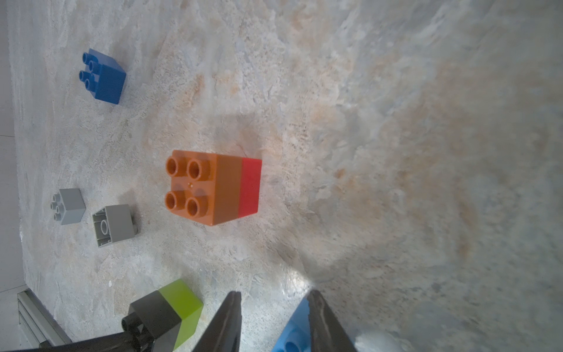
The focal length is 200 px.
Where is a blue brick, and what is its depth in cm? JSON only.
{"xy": [105, 75], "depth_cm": 18.7}
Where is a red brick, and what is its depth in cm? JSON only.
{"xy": [250, 186], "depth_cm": 11.6}
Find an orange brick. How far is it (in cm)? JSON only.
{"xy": [194, 186], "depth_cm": 9.8}
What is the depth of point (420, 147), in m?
0.084
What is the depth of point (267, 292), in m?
0.126
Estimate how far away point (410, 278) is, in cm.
8.8
